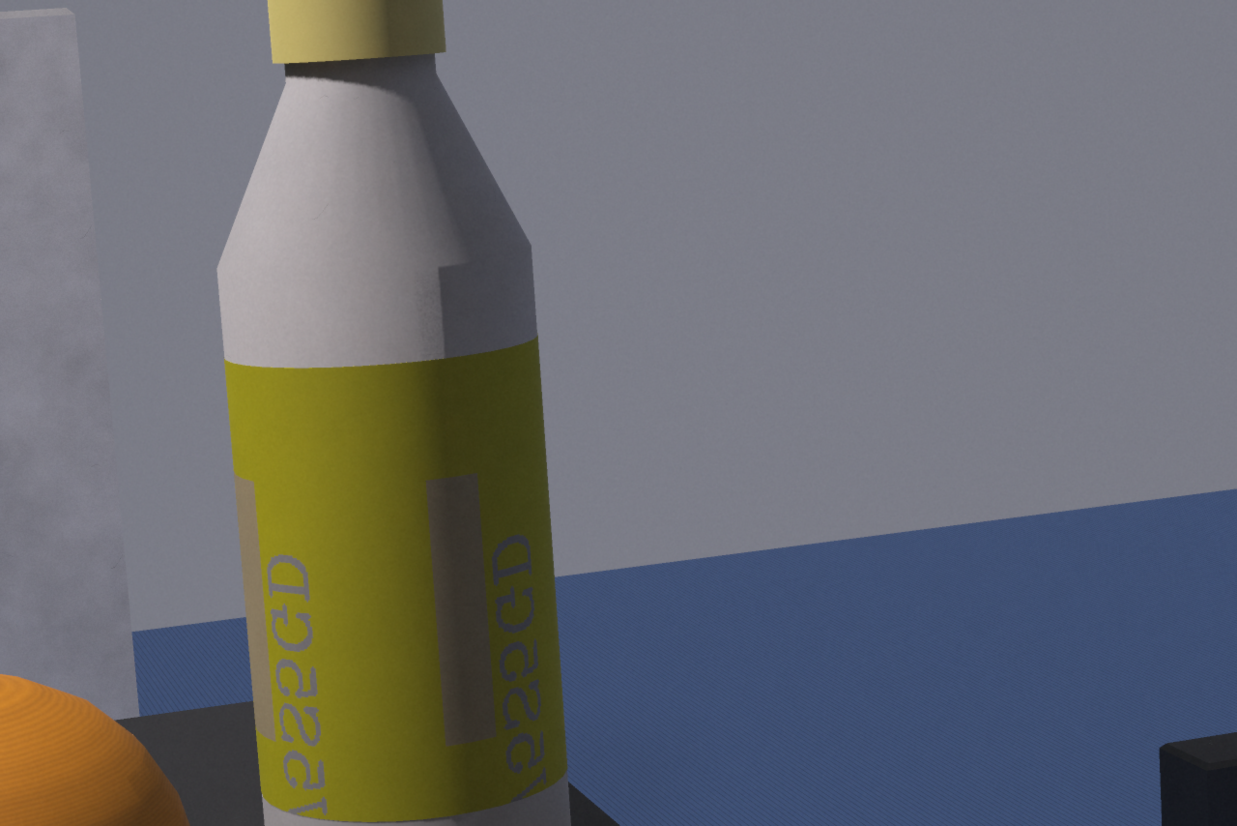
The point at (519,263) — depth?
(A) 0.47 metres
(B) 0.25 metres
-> A
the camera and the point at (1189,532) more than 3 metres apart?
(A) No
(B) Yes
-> B
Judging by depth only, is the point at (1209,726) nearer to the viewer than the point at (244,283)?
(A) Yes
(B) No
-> B
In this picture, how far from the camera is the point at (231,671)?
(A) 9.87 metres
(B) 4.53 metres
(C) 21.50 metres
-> B
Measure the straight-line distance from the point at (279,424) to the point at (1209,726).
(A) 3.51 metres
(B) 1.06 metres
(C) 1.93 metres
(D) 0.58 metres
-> A
